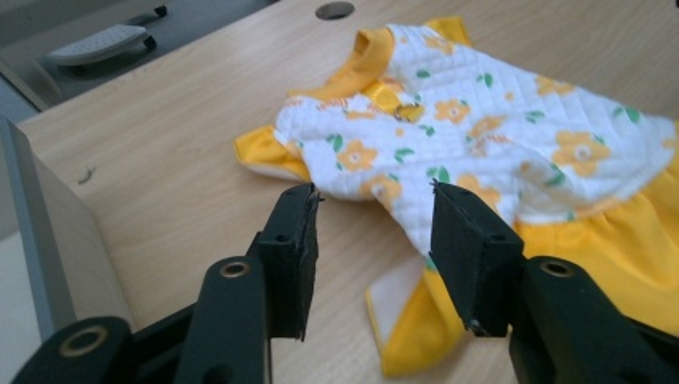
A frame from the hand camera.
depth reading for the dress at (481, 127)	0.253 m.
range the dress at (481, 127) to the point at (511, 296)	0.203 m.
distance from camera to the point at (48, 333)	0.117 m.
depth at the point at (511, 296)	0.074 m.
